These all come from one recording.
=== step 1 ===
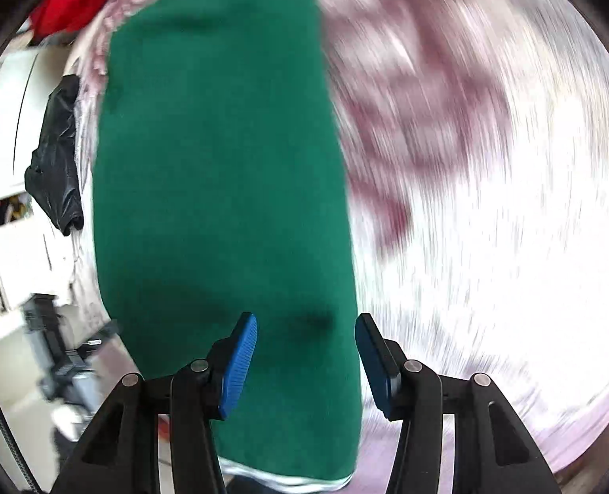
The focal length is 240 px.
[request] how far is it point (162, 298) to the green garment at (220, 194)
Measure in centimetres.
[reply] 9.1 cm
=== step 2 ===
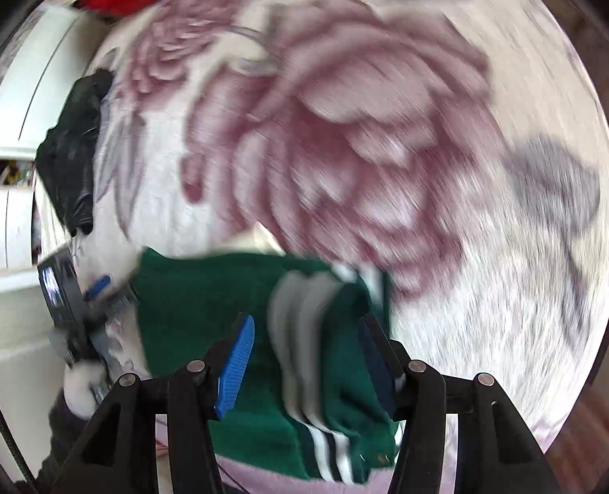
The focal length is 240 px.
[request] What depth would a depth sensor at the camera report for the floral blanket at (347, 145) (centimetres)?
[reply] 27.7 cm
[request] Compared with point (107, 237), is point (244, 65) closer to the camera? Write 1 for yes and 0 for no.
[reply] 1
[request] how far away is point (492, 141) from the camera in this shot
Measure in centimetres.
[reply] 21.9 cm
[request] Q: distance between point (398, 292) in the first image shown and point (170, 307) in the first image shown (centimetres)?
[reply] 15.3 cm
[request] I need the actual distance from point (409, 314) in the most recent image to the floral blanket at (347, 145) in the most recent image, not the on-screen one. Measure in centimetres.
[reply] 21.8 cm
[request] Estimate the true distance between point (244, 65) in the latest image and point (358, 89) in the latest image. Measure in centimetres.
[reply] 19.6 cm
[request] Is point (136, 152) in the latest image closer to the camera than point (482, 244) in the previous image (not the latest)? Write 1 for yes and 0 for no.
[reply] 0
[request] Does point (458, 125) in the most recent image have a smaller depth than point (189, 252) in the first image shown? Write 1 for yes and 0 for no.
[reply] 0
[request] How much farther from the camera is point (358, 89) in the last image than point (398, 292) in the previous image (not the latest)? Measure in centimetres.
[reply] 13.5 cm
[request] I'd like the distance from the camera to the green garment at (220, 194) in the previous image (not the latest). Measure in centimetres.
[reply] 12.7 cm
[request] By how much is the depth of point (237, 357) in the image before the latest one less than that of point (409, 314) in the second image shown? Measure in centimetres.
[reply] 18.4 cm
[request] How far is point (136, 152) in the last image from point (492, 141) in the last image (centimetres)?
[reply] 59.7 cm
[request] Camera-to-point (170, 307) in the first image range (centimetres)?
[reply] 15.2 cm
